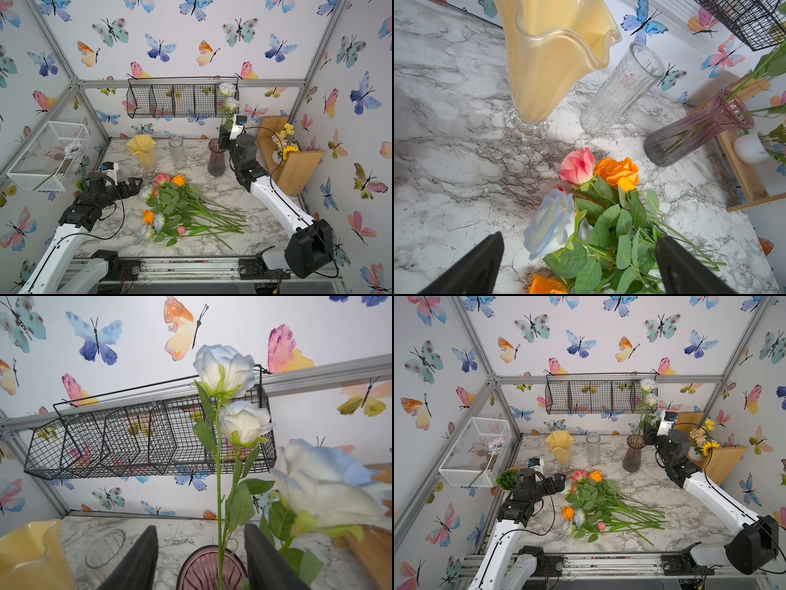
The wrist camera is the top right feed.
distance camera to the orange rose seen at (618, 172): 29.0 cm.
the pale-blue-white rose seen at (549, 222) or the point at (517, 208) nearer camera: The pale-blue-white rose seen at (549, 222).
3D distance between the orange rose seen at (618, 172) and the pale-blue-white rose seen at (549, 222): 14.5 cm.
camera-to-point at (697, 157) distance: 61.6 cm.
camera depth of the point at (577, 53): 15.8 cm.
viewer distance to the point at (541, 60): 16.1 cm.
